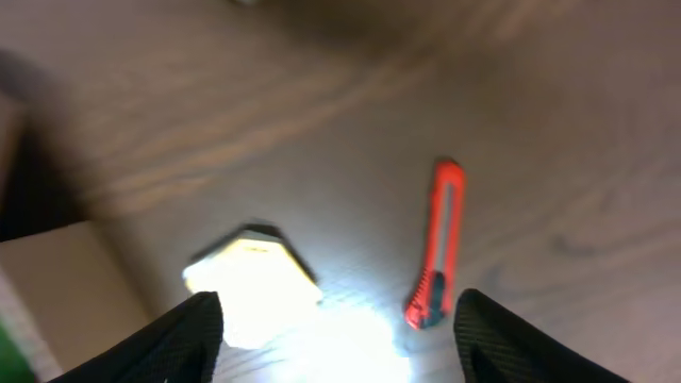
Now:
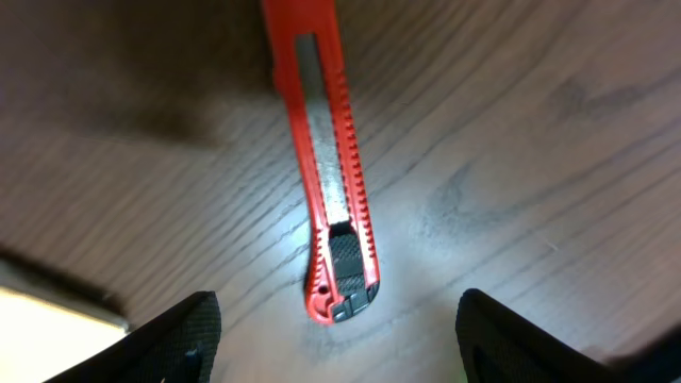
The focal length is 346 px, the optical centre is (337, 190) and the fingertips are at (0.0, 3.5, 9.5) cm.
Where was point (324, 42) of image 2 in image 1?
[456, 190]
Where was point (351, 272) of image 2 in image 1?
[435, 300]
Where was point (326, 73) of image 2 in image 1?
[453, 200]
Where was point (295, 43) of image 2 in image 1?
[445, 186]
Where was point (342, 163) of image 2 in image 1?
[448, 241]
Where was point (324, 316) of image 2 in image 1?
[413, 323]
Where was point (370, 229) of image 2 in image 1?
[451, 279]
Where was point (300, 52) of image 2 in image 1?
[445, 189]
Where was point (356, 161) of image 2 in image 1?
[456, 242]
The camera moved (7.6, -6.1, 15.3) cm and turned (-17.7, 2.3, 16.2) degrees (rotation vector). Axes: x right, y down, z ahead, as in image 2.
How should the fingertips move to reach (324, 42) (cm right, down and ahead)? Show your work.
Match in image 1: (456, 190)
Lens distortion: small
Without the rotation = (456, 190) rotated by (17.7, -2.3, -16.2) degrees = (427, 48)
Parallax in x = 427 - 324 = 103 px
Pixels from centre = 427 - 337 = 90 px
Depth = (focal length * move right - pixels from centre * move ahead) / parallax = (346 * 7.6 - 90 * 15.3) / 103 = (2629.6 - 1377) / 103 = 1252.6 / 103 = 12.2 cm
Right of the camera = (x - centre x) * depth / focal length = (324 - 337) * 12.2 / 346 = -0.5 cm
Down from the camera = (y - centre y) * depth / focal length = (42 - 190) * 12.2 / 346 = -5.2 cm
Offset = (right, down, depth) - fingertips = (-0.5, -5.2, 12.2) - (0.0, 3.5, 9.5) = (-0.5, -8.7, 2.7) cm
Between the fingers? no
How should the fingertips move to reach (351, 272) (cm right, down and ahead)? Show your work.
Match in image 1: (435, 300)
Lens distortion: small
Without the rotation = (435, 300) rotated by (17.7, -2.3, -16.2) degrees = (428, 162)
Parallax in y = 162 - 272 = -110 px
Pixels from centre = 162 - 190 = -28 px
Depth = (focal length * move down - pixels from centre * move ahead) / parallax = (346 * (-6.1) - (-28) * 15.3) / (-110) = (-2110.6 - (-428.4)) / (-110) = -1682.2 / (-110) = 15.3 cm
Right of the camera = (x - centre x) * depth / focal length = (351 - 337) * 15.3 / 346 = 0.6 cm
Down from the camera = (y - centre y) * depth / focal length = (272 - 190) * 15.3 / 346 = 3.6 cm
Offset = (right, down, depth) - fingertips = (0.6, 3.6, 15.3) - (0.0, 3.5, 9.5) = (0.6, 0.1, 5.8) cm
Between the fingers? no
